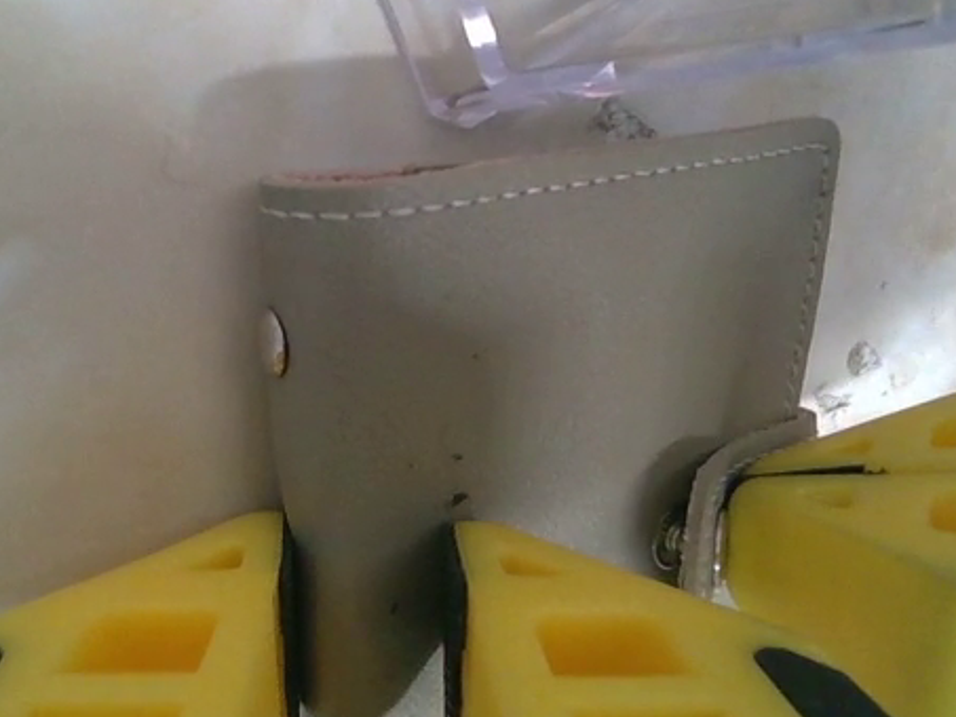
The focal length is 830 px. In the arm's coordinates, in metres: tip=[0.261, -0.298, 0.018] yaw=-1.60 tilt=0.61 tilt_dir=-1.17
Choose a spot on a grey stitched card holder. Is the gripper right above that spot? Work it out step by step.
Grey stitched card holder: at (526, 340)
Spot straight below the gripper: (377, 560)
Gap right in the image ≈ 0.011 m
Gap up in the image ≈ 0.027 m
Image right, in the arm's axes = (cos(yaw), sin(yaw)) = (cos(-1.60), sin(-1.60)) = (-0.029, -1.000)
Image up, in the arm's axes = (-sin(yaw), cos(yaw)) = (1.000, -0.029)
Move = gap right * image right + gap up * image up = 0.011 * (-0.029, -1.000) + 0.027 * (1.000, -0.029) = (0.027, -0.012) m
New position = tip + move = (0.261, -0.298) + (0.027, -0.012) = (0.288, -0.310) m
Distance to move = sqrt(0.027^2 + (-0.012)^2) = 0.030 m
Lined up (within 0.02 m)? 0.030 >= 0.02, so no
